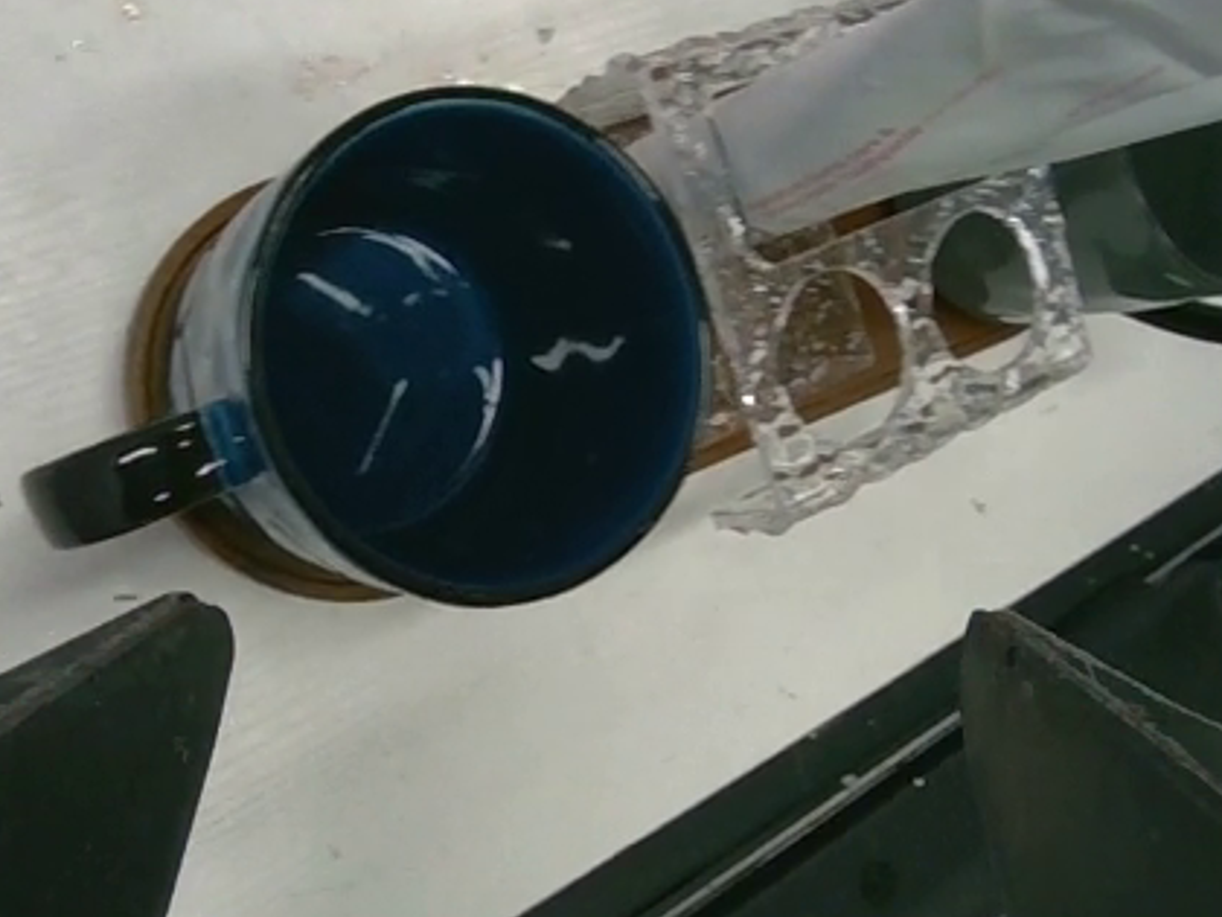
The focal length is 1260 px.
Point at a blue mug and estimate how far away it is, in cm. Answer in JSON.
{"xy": [434, 376], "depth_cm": 29.5}
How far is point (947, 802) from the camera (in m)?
0.425
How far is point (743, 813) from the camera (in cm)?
38.5
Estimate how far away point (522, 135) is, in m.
0.227
